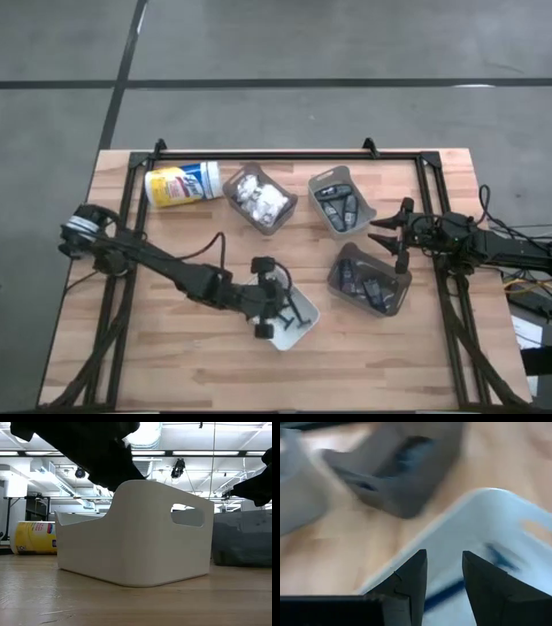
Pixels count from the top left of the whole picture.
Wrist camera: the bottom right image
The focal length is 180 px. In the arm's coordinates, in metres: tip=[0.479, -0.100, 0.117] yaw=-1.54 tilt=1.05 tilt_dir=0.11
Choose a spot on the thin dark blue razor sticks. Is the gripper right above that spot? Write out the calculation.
Thin dark blue razor sticks: pixel (498, 557)
Going straight down, the gripper lands at: (451, 605)
Error right in the image: about 0.053 m
Error up in the image: about 0.043 m
Image right, in the arm's axes = (cos(yaw), sin(yaw)) = (cos(-1.54), sin(-1.54)) = (0.031, -1.000)
Image up, in the arm's axes = (-sin(yaw), cos(yaw)) = (1.000, 0.031)
Move = error right * image right + error up * image up = 0.053 * (0.031, -1.000) + 0.043 * (1.000, 0.031) = (0.045, -0.052) m
Target = tip + move = (0.479, -0.100) + (0.045, -0.052) = (0.524, -0.152) m
Length of the move = sqrt(0.045^2 + (-0.052)^2) = 0.069 m
Lined up (within 0.02 m)? 0.069 >= 0.02, so no
